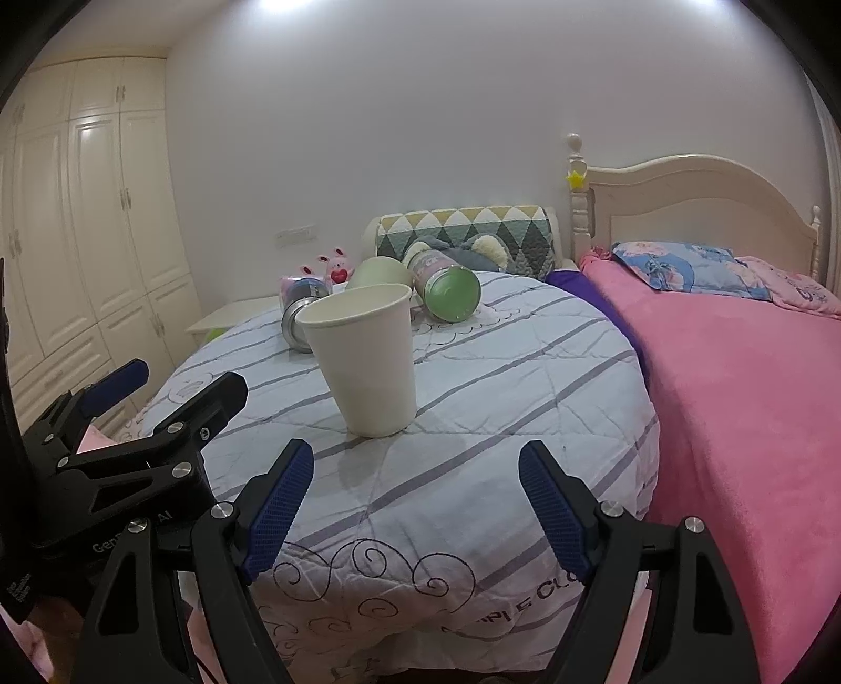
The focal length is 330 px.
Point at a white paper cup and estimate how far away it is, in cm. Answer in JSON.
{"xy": [357, 331], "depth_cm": 16.8}
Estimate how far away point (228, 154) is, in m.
1.271
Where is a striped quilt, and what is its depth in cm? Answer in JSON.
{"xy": [416, 556], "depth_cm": 13.2}
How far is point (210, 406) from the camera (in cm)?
11.3
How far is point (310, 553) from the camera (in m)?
0.136
